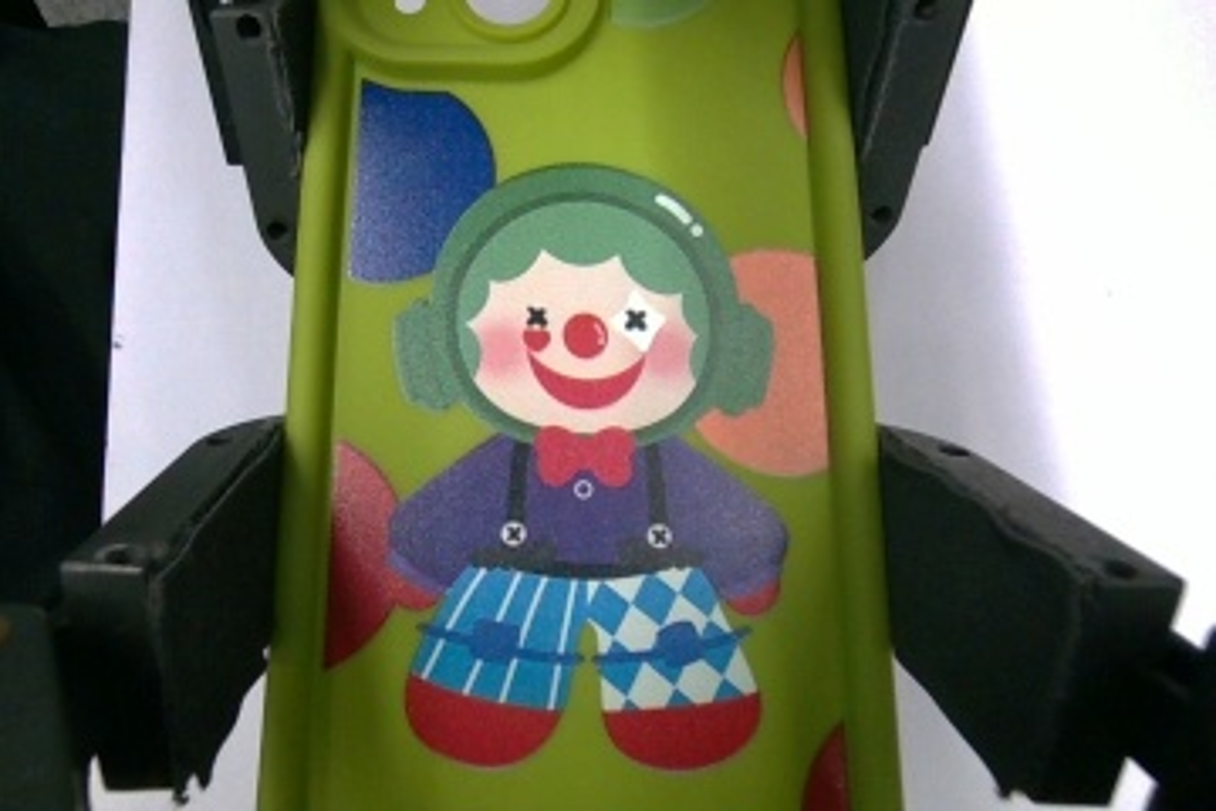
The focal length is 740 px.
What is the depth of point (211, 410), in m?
0.18
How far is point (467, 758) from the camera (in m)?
0.07
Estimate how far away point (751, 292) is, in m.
0.09
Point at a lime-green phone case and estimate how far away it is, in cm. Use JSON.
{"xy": [582, 623], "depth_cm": 7.7}
